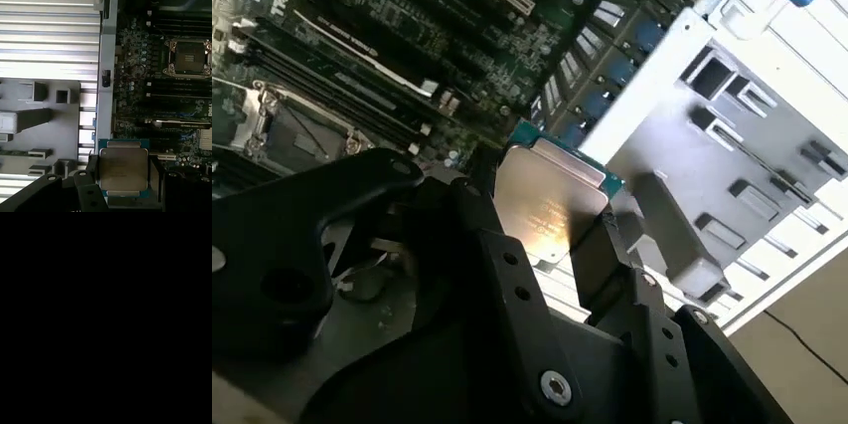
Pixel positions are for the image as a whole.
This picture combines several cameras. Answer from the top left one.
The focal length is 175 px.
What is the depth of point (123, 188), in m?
0.156
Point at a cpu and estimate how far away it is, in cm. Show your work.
Position in the image: (122, 169)
Opposite edges: (123, 196), (124, 147)
Size in the image = √((124 − 123)² + (196 − 147)²) = 49 px
Physical size ≈ 4.5 cm
Depth = focal length × physical size / size in the image = 175 × 4.5 / 49 = 16.1 cm
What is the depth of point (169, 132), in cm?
35.2
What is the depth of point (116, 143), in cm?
15.8
